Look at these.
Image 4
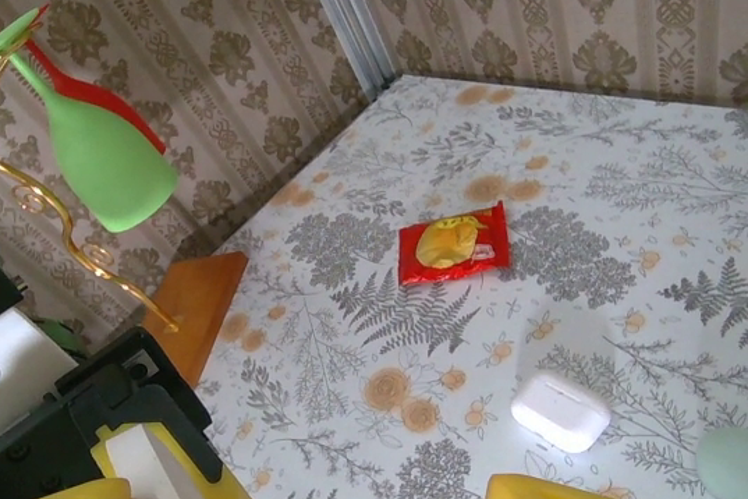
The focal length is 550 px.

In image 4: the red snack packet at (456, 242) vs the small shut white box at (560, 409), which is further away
Ranking the red snack packet at (456, 242) and the small shut white box at (560, 409) by depth, the farther comes out as the red snack packet.

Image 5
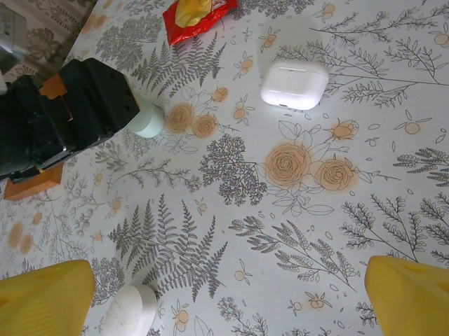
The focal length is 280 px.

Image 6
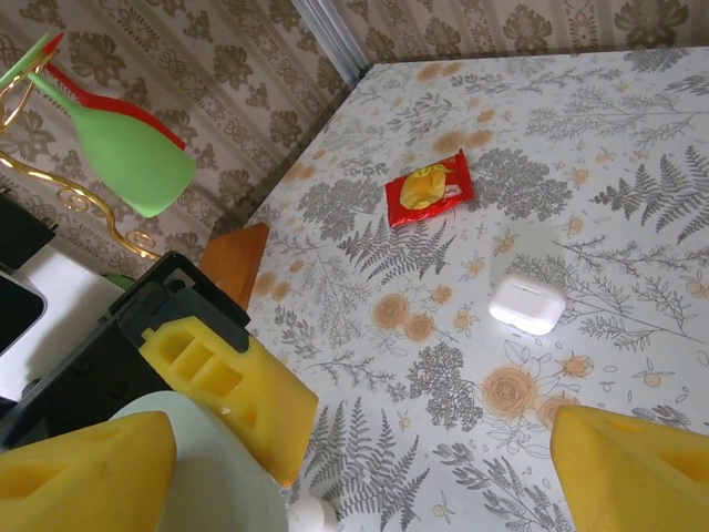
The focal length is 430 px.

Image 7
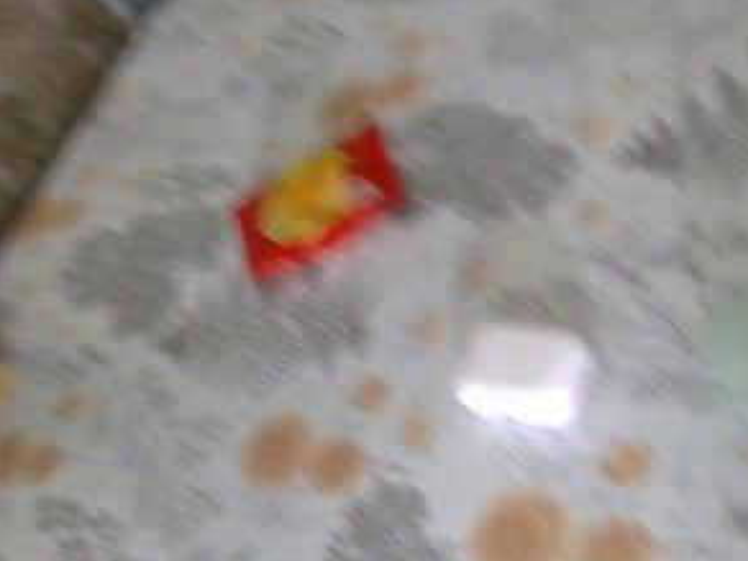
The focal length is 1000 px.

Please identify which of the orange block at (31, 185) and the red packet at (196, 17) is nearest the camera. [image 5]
Measured from the camera, the closer of the orange block at (31, 185) and the red packet at (196, 17) is the red packet.

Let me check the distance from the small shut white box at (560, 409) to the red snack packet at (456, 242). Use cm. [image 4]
The real-world distance between the small shut white box at (560, 409) and the red snack packet at (456, 242) is approximately 19.4 cm.

